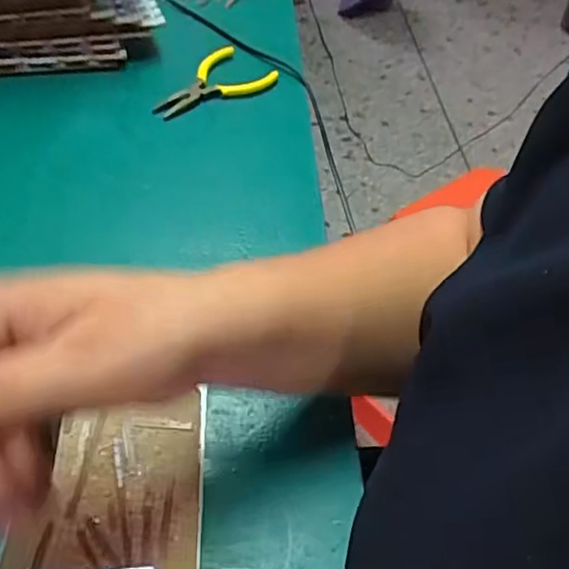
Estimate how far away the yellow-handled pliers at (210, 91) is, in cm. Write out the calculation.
Edges: (151, 112), (279, 74)
Actual size parallel to the image plane: about 11.9 cm
Apparent size = sqrt((279 - 151)^2 + (112 - 74)^2) = 134 px
Focal length: about 640 px
Distance = focal length * actual size / apparent size = 640 * 11.9 / 134 = 56.8 cm
